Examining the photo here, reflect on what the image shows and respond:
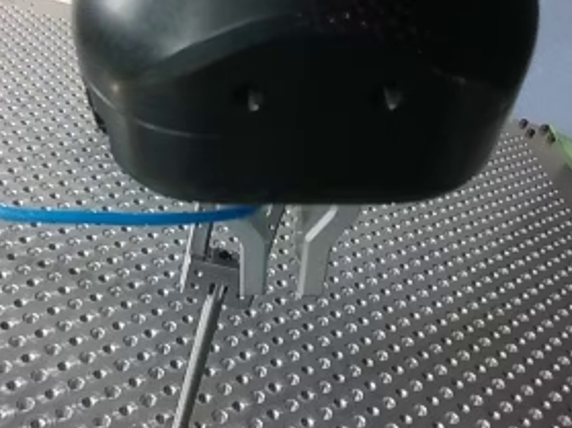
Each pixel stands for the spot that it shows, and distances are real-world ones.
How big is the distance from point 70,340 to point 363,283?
0.223 meters

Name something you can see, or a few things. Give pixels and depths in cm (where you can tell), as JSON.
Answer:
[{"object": "thin blue cable", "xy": [1, 209]}, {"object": "small clip", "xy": [212, 279], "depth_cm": 24.8}, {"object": "slim metal post", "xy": [197, 373], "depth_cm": 28.6}]

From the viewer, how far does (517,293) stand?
0.521 metres

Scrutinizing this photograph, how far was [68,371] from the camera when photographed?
33.2cm

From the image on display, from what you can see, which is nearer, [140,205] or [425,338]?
[425,338]

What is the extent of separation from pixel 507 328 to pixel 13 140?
42.2cm

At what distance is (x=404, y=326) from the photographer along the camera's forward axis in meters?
0.453

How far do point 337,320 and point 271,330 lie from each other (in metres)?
0.052

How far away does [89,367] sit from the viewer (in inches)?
13.35

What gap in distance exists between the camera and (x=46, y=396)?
315mm

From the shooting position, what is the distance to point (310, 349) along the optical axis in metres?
0.405

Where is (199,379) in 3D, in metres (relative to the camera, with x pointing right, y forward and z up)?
(-0.041, 0.289, -0.079)

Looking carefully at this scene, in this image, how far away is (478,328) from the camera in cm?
46.7

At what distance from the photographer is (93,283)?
39.6 centimetres

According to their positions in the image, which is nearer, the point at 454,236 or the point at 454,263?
the point at 454,263

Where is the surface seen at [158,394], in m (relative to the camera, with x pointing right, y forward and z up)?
(-0.070, 0.337, -0.100)

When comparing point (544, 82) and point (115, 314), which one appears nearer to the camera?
point (115, 314)

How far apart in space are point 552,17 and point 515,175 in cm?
24.5
